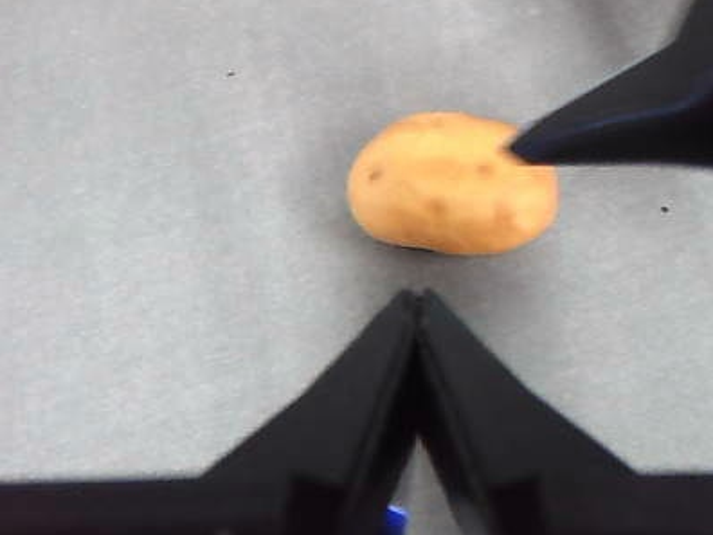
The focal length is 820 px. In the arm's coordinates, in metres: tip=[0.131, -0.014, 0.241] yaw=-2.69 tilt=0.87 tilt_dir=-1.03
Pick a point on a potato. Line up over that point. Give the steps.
Potato: at (434, 182)
Spot straight below the gripper: (484, 512)
Gap right in the image ≈ -0.011 m
Gap up in the image ≈ 0.111 m
Image right, in the arm's axes = (cos(yaw), sin(yaw)) = (cos(-2.69), sin(-2.69)) = (-0.900, -0.436)
Image up, in the arm's axes = (-sin(yaw), cos(yaw)) = (0.436, -0.900)
Move = gap right × image right + gap up × image up = -0.011 × (-0.900, -0.436) + 0.111 × (0.436, -0.900) = (0.058, -0.095) m
Target = tip + move = (0.131, -0.014) + (0.058, -0.095) = (0.189, -0.109) m
Distance to move = √(0.058² + (-0.095)²) = 0.111 m
Lined up before moving (within 0.02 m)? 0.111 ≥ 0.02, so no
